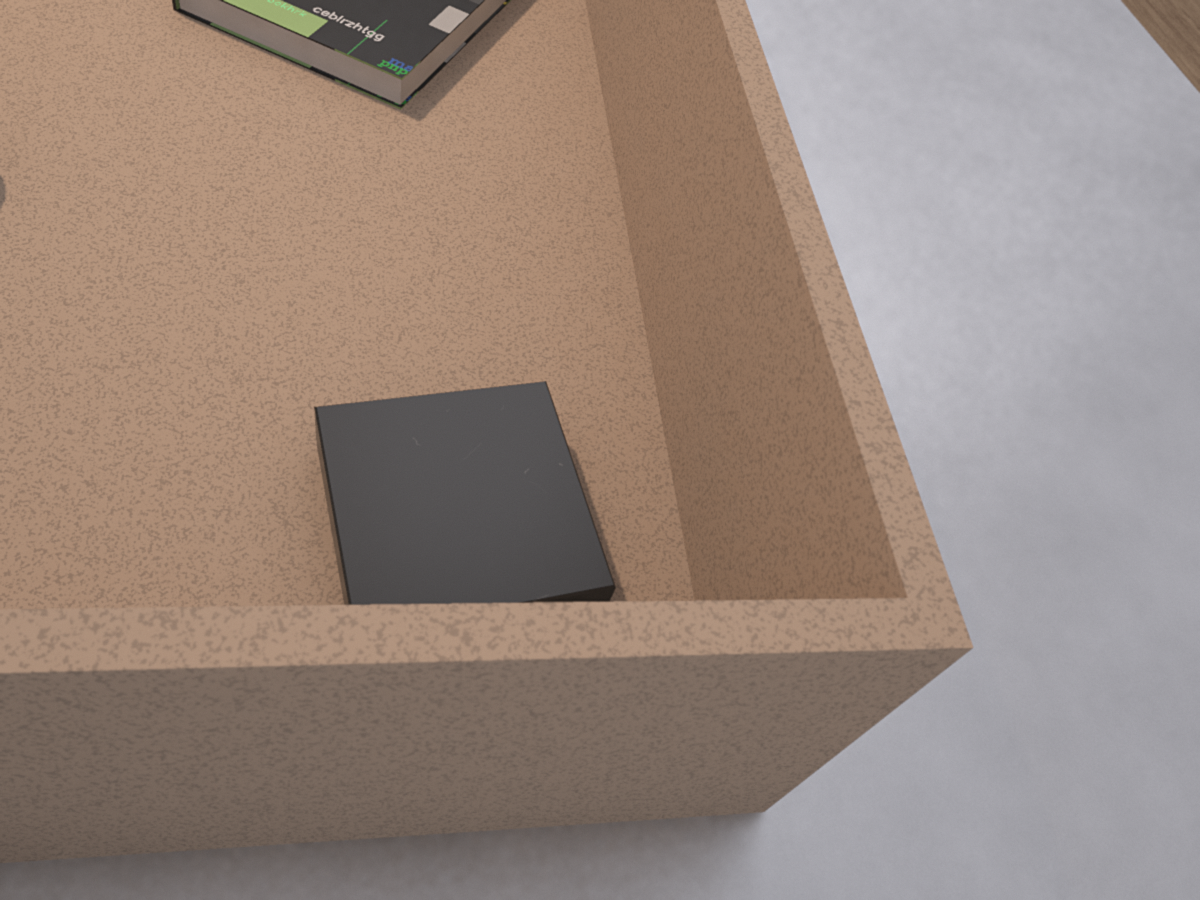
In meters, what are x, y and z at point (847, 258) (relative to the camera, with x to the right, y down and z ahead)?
(0.113, -0.088, 0.435)

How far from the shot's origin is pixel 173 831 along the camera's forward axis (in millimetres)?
228

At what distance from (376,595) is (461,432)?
2.47 inches

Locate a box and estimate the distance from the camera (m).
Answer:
[458,500], 0.290 m

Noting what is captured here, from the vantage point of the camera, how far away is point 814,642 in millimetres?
177

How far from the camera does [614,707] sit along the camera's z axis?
189mm

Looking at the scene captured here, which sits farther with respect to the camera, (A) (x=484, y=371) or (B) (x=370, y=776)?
(A) (x=484, y=371)

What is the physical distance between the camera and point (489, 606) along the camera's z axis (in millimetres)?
168

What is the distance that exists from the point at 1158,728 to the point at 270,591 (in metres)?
0.297

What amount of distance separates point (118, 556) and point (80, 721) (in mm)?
129

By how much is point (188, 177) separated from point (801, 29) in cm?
35.3

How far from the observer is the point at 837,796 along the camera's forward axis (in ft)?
0.941

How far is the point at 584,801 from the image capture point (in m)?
0.247

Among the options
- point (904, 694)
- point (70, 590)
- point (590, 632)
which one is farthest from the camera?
point (70, 590)

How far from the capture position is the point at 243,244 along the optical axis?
36.2 centimetres

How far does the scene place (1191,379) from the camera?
0.435 meters

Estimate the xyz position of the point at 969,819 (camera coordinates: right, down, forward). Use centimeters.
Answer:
(11.3, 11.3, 29.1)

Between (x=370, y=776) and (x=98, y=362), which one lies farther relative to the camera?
(x=98, y=362)
